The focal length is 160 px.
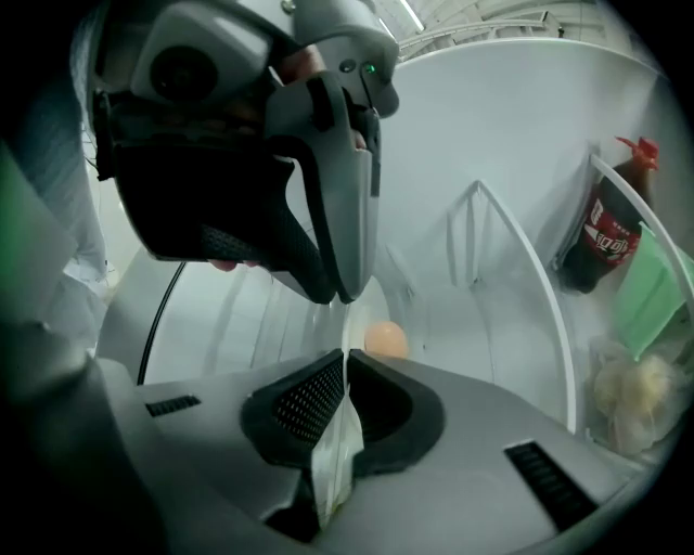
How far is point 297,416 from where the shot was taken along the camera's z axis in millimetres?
49

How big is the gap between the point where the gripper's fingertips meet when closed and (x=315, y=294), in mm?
43

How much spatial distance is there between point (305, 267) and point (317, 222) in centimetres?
3.5

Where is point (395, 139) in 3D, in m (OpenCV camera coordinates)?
(0.048, -0.135, 0.133)

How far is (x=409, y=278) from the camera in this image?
13.57 inches

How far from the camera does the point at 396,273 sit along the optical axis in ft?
1.09

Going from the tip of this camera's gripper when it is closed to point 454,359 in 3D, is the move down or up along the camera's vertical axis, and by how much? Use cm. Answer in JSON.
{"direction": "down", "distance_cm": 12.9}

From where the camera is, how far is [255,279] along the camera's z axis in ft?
0.76

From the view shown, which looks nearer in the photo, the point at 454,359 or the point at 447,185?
the point at 447,185

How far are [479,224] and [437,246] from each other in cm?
7.6

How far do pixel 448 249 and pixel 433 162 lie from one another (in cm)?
16.0

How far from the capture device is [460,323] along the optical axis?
0.32 m

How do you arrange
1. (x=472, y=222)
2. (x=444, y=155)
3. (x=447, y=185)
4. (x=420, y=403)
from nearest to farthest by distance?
(x=420, y=403) → (x=444, y=155) → (x=447, y=185) → (x=472, y=222)

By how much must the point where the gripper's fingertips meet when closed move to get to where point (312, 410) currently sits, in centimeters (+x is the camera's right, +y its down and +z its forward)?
(-0.8, 0.5, -4.8)

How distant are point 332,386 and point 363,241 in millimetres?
78

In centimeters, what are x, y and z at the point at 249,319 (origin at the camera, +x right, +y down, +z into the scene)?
(-14.0, 6.4, 21.2)

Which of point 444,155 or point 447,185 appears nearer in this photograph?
point 444,155

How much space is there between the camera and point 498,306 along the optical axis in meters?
0.28

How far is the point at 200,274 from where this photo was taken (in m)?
0.17

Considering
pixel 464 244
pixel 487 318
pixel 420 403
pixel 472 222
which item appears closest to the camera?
pixel 420 403

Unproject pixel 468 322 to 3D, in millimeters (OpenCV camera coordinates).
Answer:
(269, 106, 309)

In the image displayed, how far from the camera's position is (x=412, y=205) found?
0.651 ft

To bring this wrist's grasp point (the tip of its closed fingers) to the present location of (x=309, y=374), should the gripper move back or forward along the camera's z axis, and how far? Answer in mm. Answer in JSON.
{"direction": "back", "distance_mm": 47}

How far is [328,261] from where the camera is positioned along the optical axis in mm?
94

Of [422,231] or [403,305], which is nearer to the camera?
[422,231]

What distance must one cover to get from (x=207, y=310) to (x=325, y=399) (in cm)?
19.0

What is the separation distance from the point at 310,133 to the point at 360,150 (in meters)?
0.03
